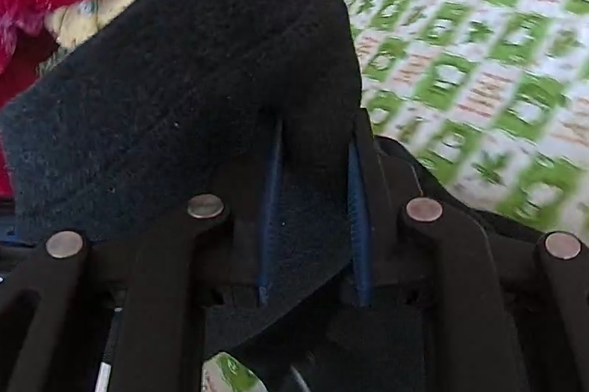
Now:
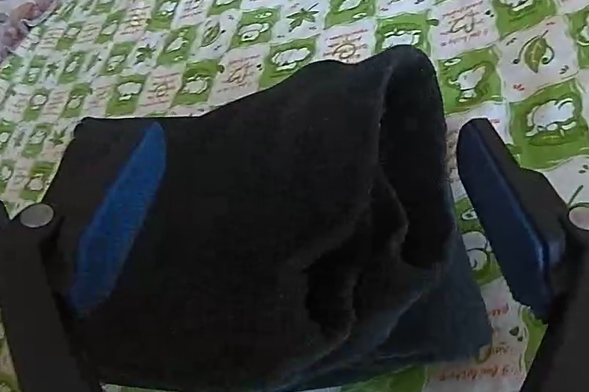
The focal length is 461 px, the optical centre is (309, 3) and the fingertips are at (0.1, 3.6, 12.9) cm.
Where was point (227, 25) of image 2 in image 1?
[585, 37]
